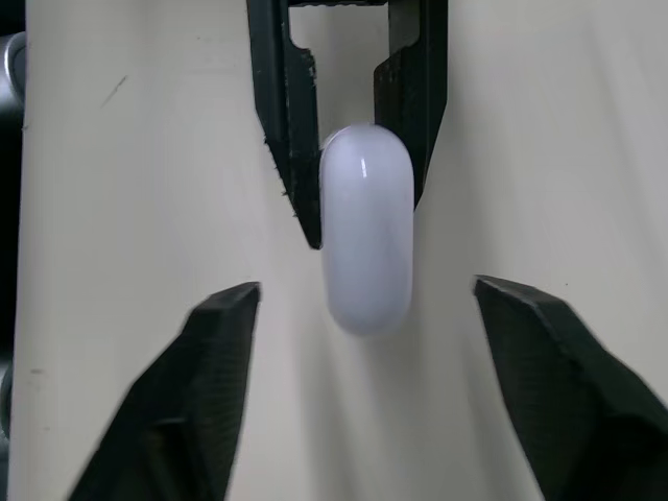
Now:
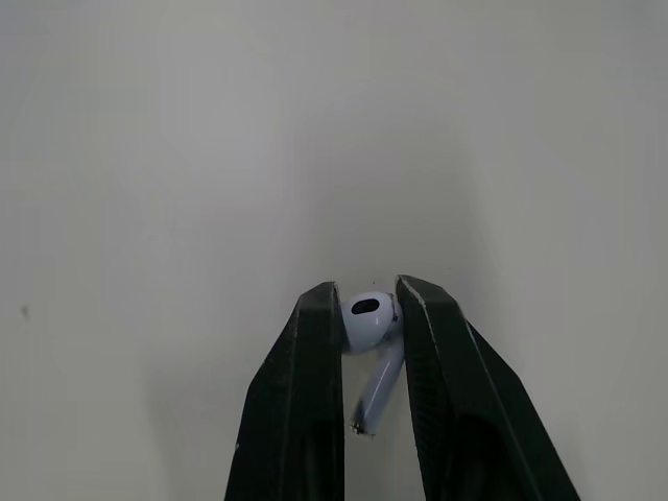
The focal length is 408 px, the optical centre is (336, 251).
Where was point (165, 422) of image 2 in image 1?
out of view
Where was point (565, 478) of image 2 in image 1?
on the gripper
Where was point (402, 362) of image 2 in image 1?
on the gripper
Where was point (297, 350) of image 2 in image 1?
on the gripper
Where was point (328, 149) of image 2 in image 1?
[339, 479]
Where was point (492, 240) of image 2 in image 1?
out of view
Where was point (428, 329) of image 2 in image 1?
on the gripper
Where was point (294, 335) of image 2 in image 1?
on the gripper
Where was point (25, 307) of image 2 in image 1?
out of view
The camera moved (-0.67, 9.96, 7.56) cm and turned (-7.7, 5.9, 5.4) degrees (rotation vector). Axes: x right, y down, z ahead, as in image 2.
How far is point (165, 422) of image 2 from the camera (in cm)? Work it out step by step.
In image 1: out of view, so can't triangulate
Depth: about 9.8 cm
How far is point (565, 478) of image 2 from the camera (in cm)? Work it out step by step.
In image 1: it moves with the camera, so can't triangulate
Depth: about 5.4 cm
